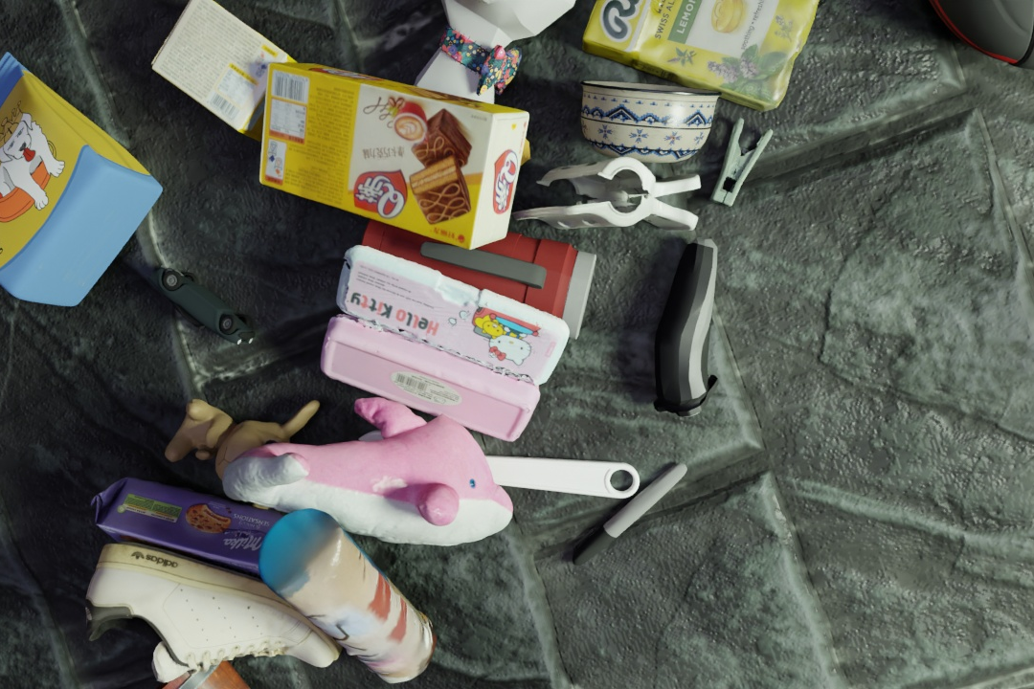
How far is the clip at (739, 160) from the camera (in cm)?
77.2
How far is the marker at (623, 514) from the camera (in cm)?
81.2
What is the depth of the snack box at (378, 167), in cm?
74.7
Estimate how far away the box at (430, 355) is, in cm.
77.0
